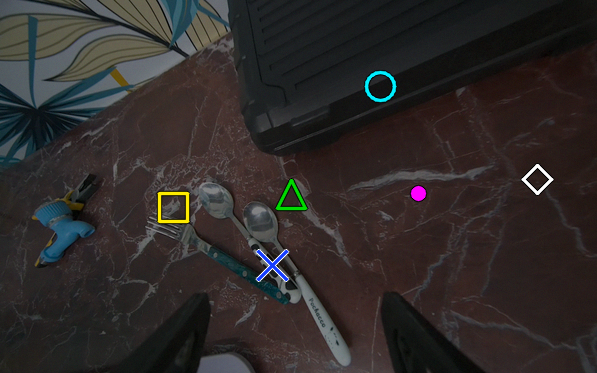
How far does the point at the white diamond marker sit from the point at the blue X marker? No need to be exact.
25 cm
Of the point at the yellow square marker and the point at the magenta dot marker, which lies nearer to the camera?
the point at the magenta dot marker
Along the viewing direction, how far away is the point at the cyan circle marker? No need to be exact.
18 cm
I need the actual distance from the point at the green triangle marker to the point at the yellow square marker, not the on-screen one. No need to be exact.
19 cm
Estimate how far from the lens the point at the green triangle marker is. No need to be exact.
25 cm
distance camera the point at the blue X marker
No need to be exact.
23 cm
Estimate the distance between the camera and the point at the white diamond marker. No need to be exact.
18 cm
